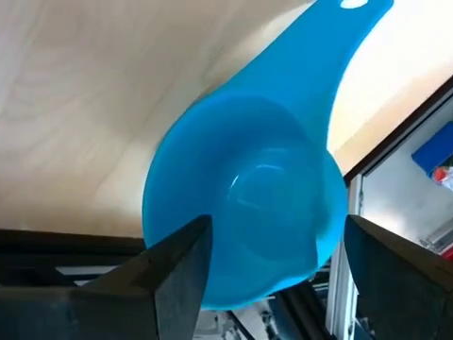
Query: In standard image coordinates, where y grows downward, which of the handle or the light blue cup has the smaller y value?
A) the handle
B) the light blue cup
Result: A
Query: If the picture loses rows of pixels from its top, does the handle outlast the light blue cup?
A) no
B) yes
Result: A
